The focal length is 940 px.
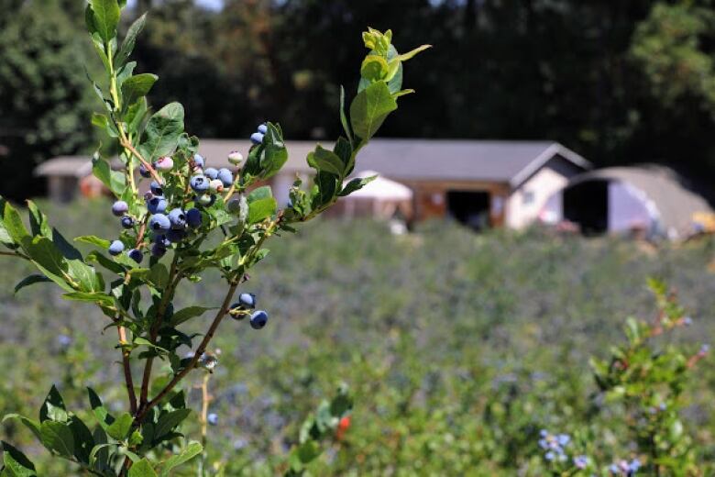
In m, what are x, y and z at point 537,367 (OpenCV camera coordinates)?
(1.39, 0.99, 7.29)

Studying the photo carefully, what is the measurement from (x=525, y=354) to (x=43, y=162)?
97.1ft

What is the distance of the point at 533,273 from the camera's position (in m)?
12.8

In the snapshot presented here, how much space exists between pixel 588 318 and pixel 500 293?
60.0 inches

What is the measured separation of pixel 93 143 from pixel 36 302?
2551 cm

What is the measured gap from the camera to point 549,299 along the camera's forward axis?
11.0m

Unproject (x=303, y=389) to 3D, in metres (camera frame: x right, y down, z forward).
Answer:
(-0.34, 0.95, 5.93)

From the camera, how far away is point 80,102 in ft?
112

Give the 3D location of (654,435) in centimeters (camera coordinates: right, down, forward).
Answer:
(86, 57, 275)

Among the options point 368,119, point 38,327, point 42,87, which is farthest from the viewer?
point 42,87

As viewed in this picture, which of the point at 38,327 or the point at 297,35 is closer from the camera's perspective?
the point at 38,327

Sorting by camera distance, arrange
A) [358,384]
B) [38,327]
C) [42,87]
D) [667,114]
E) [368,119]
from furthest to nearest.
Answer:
[42,87] → [667,114] → [38,327] → [358,384] → [368,119]

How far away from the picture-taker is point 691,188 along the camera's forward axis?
83.3 feet

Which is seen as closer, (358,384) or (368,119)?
(368,119)

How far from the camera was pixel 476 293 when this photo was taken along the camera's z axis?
443 inches

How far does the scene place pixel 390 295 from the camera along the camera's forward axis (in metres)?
10.9

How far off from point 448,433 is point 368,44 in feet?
12.6

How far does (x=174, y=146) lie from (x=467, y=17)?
3400 centimetres

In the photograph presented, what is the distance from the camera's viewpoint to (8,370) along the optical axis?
7.04 m

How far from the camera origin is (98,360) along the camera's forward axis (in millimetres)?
7027

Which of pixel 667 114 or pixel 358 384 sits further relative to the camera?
pixel 667 114

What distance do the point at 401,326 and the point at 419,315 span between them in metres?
0.38

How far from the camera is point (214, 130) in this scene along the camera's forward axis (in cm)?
3822
